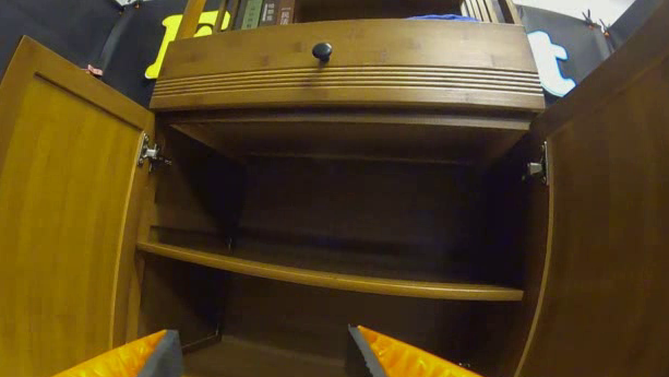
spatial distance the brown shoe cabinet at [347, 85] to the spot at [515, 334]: 40.6 cm
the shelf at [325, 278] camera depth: 39.1 cm
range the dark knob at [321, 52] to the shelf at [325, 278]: 31.4 cm
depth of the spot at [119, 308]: 40.6 cm
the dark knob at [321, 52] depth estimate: 42.0 cm
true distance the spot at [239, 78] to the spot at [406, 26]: 25.0 cm
